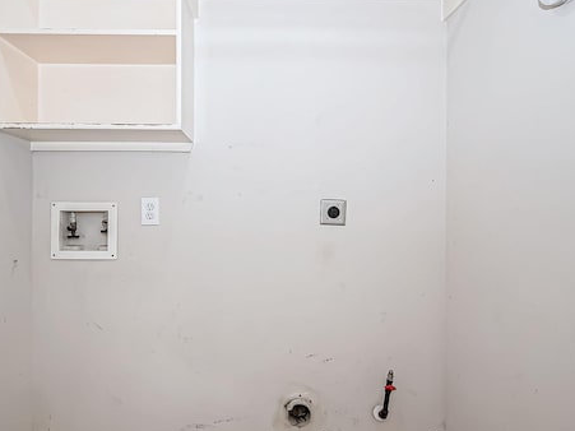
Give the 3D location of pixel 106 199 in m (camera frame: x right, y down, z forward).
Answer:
(-0.75, -0.07, 1.63)

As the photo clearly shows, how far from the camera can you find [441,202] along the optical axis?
1.76m

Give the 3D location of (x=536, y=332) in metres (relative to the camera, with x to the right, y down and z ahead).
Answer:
(0.69, 0.33, 1.23)

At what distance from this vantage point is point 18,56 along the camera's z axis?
1.42 metres

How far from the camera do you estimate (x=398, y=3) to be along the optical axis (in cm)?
169

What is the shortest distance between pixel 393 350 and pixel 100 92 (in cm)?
162

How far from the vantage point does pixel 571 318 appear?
1.09 meters

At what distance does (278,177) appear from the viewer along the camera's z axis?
1.69 m

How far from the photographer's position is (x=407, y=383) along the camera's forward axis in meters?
1.80

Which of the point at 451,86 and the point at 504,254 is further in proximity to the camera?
the point at 451,86

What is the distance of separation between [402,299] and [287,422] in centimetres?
71

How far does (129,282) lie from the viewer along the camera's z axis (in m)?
1.67

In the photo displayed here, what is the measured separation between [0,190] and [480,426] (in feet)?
6.25

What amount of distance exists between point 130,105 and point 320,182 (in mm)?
847

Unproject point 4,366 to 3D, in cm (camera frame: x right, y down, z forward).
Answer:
(-106, 56, 146)

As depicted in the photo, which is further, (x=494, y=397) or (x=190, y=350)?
(x=190, y=350)

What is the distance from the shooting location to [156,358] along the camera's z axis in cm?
170

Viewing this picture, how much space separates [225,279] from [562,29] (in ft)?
4.49

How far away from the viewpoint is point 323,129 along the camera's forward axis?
1695 mm

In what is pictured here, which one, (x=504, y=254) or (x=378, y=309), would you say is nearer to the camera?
(x=504, y=254)

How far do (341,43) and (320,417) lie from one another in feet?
5.14
